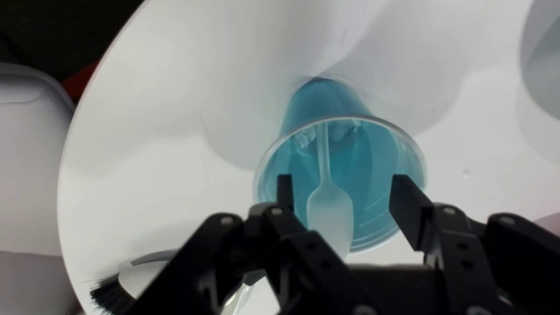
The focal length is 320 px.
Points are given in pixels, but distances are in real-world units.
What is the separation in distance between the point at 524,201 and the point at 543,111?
3.90 inches

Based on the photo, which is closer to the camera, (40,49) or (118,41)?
(118,41)

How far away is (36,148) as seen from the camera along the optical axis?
0.61 metres

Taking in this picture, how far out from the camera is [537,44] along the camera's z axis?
0.25m

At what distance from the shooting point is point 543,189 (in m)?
0.32

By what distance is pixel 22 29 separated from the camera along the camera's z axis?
36.51 inches

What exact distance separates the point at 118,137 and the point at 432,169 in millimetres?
299

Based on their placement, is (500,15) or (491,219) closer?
(491,219)

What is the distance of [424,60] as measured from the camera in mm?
263

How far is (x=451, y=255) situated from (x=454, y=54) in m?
0.22

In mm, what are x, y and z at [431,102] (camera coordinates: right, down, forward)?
(129, -49, 280)

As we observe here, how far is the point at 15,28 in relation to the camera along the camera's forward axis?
3.036 ft

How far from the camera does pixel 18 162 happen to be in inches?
24.78

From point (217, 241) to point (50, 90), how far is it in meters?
0.63

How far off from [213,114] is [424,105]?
7.34 inches

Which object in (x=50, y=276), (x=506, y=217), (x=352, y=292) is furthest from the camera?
(x=50, y=276)

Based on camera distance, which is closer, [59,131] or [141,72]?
[141,72]

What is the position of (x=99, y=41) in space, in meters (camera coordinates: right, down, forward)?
(-0.541, -0.347, 0.947)

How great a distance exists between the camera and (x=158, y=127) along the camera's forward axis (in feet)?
0.95

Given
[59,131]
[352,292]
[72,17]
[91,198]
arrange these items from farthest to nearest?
[72,17] → [59,131] → [91,198] → [352,292]

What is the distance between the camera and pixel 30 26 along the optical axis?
92.3 cm

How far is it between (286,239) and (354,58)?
0.20 meters

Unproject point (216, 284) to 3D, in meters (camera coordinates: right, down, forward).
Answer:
(-0.021, 0.039, 0.101)
